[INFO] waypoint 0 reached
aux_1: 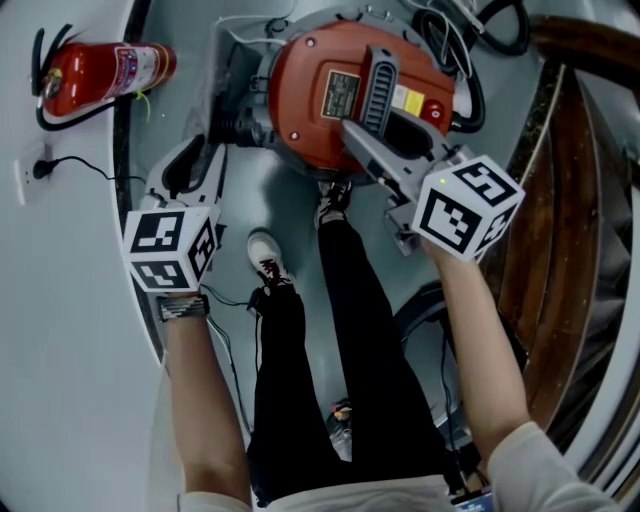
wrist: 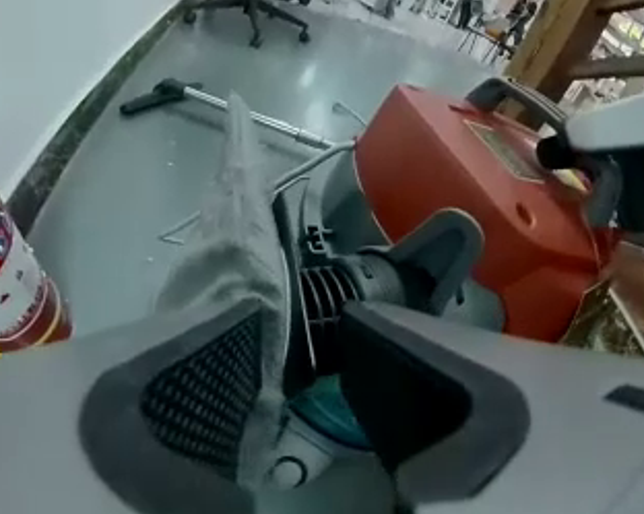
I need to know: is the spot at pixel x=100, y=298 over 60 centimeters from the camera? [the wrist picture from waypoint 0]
no

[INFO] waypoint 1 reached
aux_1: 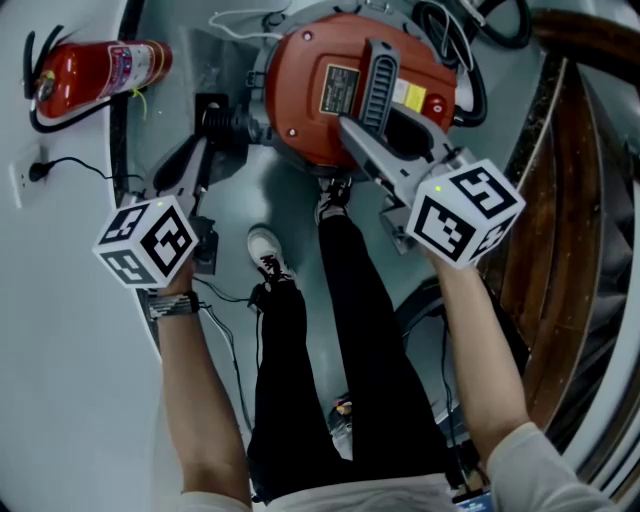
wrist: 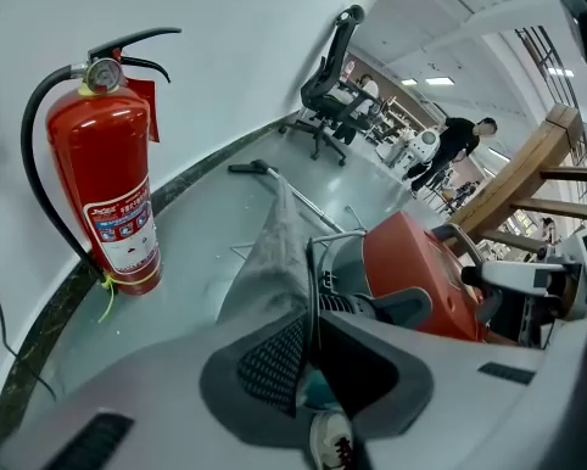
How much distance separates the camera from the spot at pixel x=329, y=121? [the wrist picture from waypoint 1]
138.4 centimeters or so.

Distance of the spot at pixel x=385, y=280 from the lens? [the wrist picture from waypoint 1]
16.7 centimeters.

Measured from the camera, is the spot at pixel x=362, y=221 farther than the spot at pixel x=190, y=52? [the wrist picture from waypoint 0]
no

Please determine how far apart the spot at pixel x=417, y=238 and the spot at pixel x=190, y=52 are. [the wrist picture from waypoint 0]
I get 121.1 centimeters.

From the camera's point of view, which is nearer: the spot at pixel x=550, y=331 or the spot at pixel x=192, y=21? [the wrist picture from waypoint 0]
Should be the spot at pixel x=550, y=331.

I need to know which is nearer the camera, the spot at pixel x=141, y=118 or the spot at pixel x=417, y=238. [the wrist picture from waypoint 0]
It's the spot at pixel x=417, y=238.

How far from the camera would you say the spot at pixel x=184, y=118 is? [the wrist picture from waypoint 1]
Approximately 38.9 centimeters.

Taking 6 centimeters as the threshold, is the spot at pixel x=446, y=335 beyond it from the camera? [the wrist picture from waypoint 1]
yes

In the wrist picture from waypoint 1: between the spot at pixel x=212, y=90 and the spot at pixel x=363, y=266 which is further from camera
The spot at pixel x=212, y=90, I'd say.

